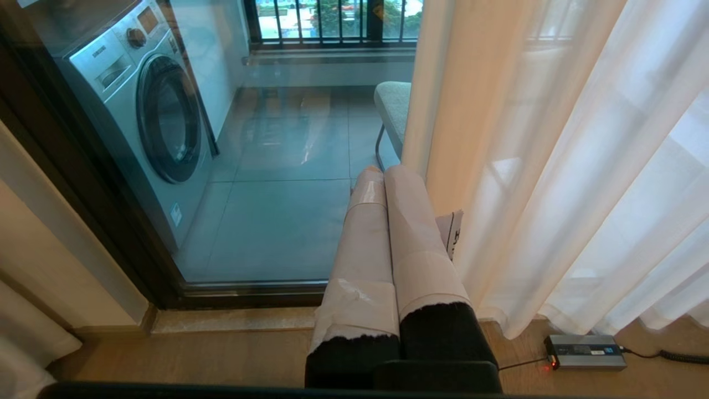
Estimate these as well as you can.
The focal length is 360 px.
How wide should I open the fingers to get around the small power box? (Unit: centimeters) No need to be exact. 11 cm
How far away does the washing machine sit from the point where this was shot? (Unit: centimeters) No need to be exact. 71 cm
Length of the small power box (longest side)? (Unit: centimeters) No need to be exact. 23 cm
